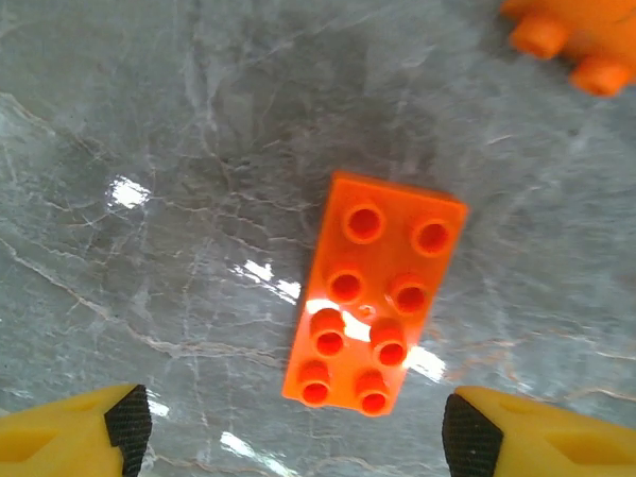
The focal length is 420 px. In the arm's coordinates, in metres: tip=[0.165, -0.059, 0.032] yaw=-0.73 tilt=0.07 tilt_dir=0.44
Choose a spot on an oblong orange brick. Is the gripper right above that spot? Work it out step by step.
Oblong orange brick: pixel (374, 305)
Going straight down, the gripper lands at: (294, 352)
Gap right in the image: about 0.020 m
Gap up in the image: about 0.015 m
Image right, in the arm's axes = (cos(yaw), sin(yaw)) = (cos(-0.73), sin(-0.73)) = (0.745, -0.667)
Image up, in the arm's axes = (-sin(yaw), cos(yaw)) = (0.667, 0.745)
Move = gap right * image right + gap up * image up = 0.020 * (0.745, -0.667) + 0.015 * (0.667, 0.745) = (0.025, -0.002) m
Goal = tip + move = (0.165, -0.059) + (0.025, -0.002) = (0.190, -0.061) m
Length of the move = sqrt(0.025^2 + (-0.002)^2) = 0.025 m
Lined up (within 0.02 m)? 0.025 >= 0.02, so no
